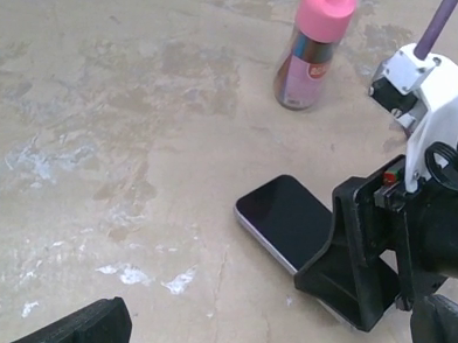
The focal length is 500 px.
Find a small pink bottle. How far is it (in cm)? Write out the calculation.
Location: (326, 6)
Opposite edges: (292, 33), (333, 49)
Span in pixels = √((333 - 292)² + (49 - 33)²) = 44 px
True span ≈ 3.6 cm
Depth = focal length · true span / span in pixels = 500 · 3.6 / 44 = 40.9 cm
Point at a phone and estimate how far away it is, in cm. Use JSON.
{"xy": [282, 214], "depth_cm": 42.0}
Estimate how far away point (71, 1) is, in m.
0.468
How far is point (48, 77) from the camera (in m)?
0.431
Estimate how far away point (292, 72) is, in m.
0.438
